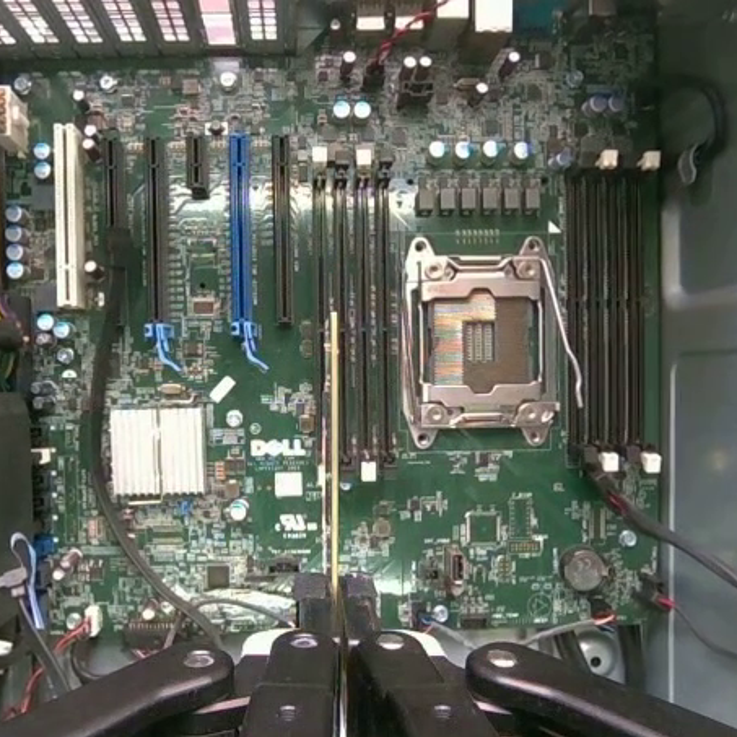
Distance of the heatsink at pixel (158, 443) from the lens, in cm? 31.1 cm.
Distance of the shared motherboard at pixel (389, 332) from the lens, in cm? 31.6 cm.
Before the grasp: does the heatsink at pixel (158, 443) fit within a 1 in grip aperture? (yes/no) No.
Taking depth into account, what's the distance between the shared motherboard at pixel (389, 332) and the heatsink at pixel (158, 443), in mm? 125 mm.
